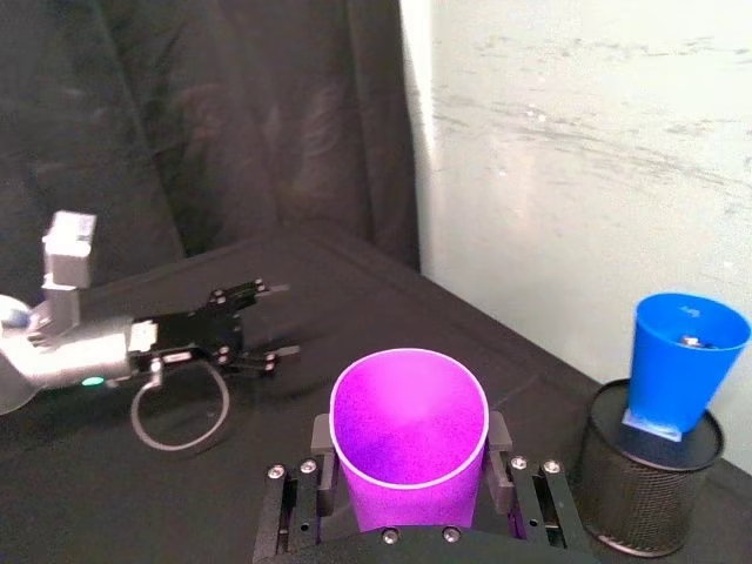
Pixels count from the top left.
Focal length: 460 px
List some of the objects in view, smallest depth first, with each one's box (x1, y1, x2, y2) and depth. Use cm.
- blue cup: [629, 293, 751, 432], 27.1 cm
- black mesh container: [573, 381, 724, 557], 30.9 cm

